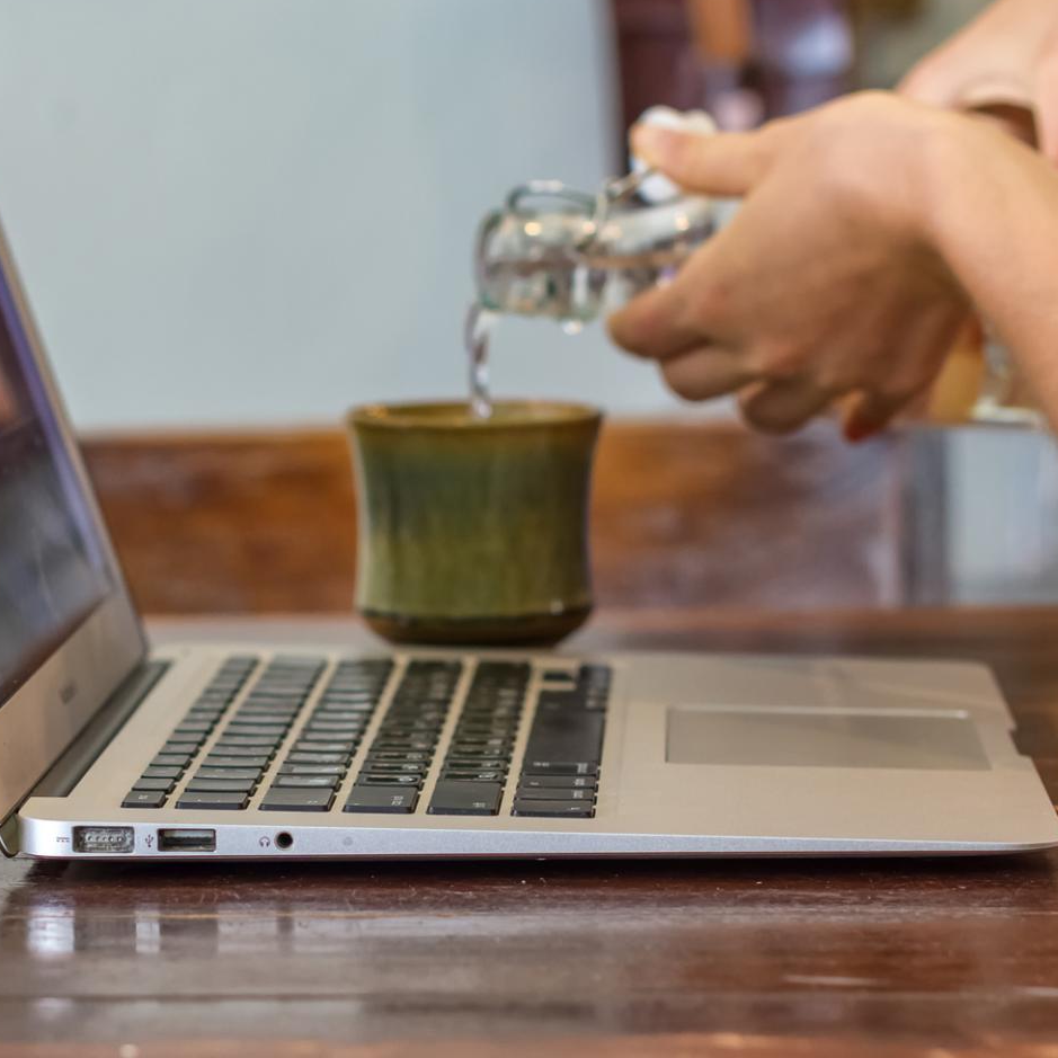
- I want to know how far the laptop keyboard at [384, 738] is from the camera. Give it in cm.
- 74.4 cm or so.
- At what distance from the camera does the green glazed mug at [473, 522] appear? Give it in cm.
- It's 89.6 cm away.
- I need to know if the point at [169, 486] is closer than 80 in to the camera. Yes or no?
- Yes.
